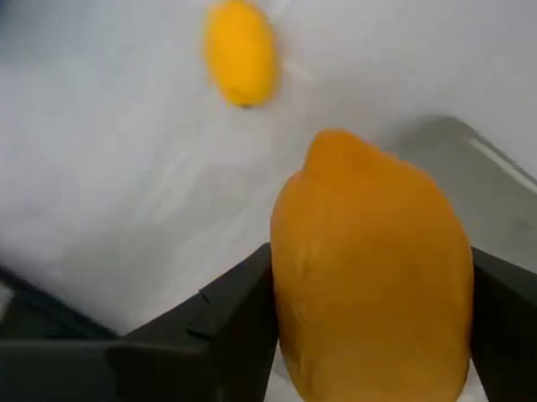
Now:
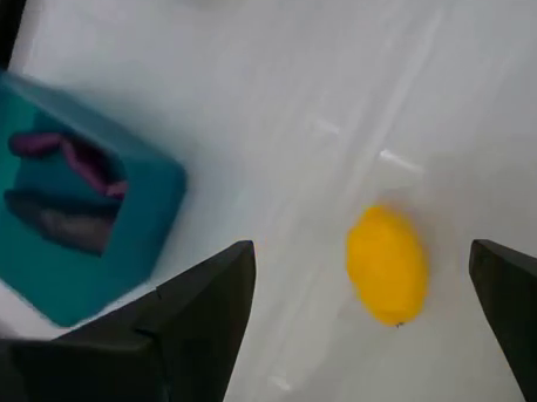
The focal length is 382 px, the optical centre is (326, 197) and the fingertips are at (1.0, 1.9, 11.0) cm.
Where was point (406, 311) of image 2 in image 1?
[254, 91]
